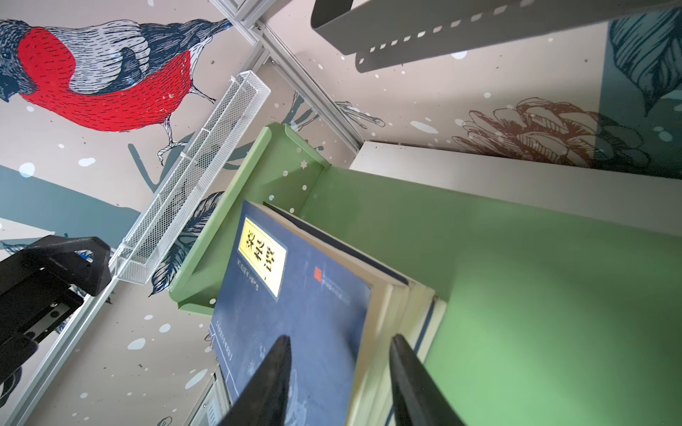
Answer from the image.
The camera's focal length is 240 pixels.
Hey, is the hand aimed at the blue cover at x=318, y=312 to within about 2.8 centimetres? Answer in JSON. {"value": true}
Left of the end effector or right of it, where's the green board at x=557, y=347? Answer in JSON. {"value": "right"}
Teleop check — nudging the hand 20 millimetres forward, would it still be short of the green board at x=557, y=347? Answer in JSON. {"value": false}
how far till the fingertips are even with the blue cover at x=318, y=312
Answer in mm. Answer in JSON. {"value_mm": 24}
